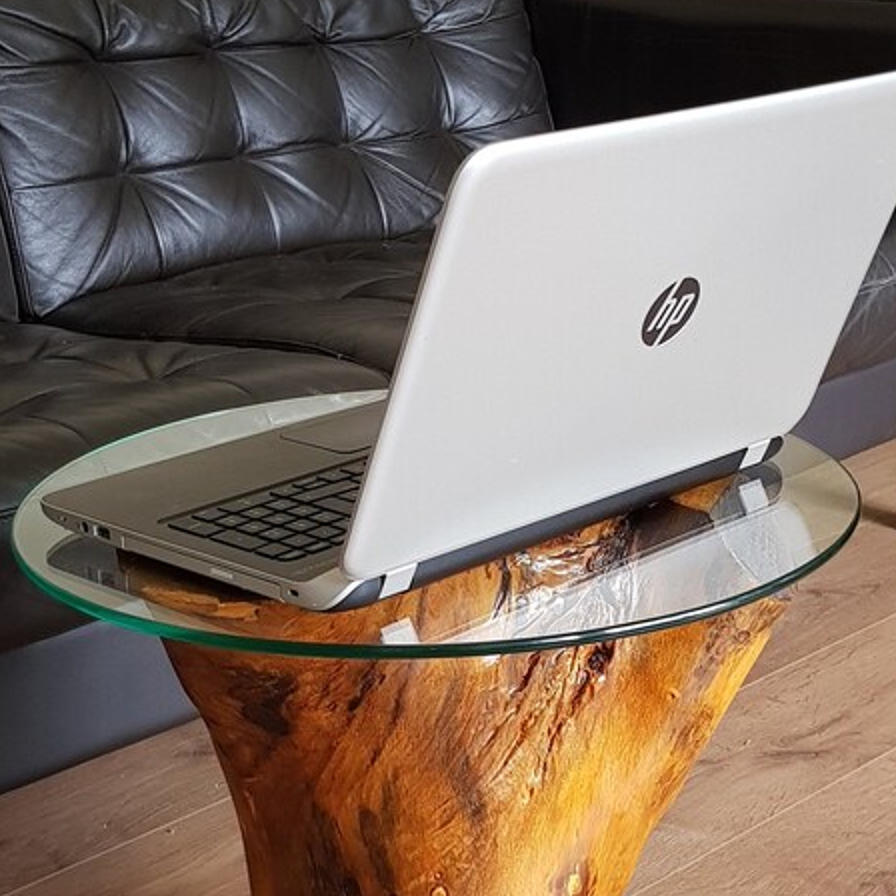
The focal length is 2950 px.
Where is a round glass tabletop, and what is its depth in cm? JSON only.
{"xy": [483, 599], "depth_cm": 163.1}
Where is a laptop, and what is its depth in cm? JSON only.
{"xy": [555, 353], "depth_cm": 154.4}
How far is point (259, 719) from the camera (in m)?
1.675
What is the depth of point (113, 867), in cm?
229.3
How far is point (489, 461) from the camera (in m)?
1.566
